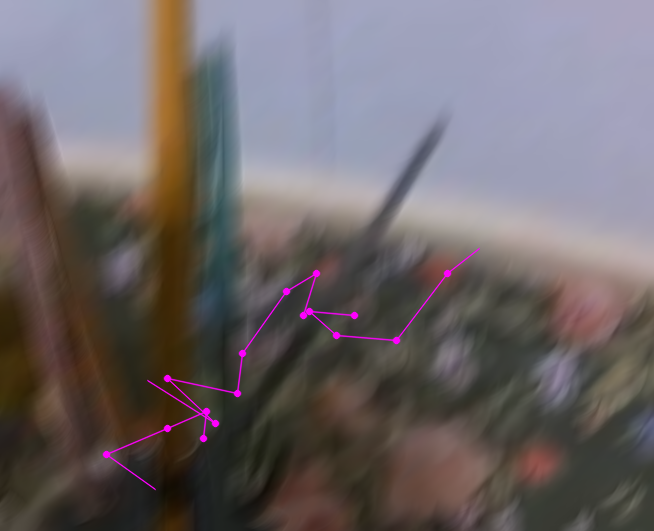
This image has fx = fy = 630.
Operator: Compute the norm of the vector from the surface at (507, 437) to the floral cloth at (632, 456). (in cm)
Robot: 7.6 centimeters
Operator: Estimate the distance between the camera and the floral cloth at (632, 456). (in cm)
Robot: 29.9 centimeters
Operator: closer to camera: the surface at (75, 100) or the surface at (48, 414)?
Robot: the surface at (48, 414)
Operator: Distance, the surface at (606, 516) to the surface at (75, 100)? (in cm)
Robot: 37.7 centimeters
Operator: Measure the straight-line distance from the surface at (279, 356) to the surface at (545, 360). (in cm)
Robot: 14.8 centimeters
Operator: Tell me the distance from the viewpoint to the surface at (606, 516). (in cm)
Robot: 27.8 centimeters
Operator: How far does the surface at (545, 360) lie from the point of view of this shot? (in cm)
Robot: 33.0 centimeters
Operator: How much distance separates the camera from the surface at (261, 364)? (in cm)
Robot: 32.9 centimeters
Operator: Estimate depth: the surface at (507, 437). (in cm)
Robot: 30.5 centimeters
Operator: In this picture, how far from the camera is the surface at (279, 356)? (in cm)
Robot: 33.3 centimeters
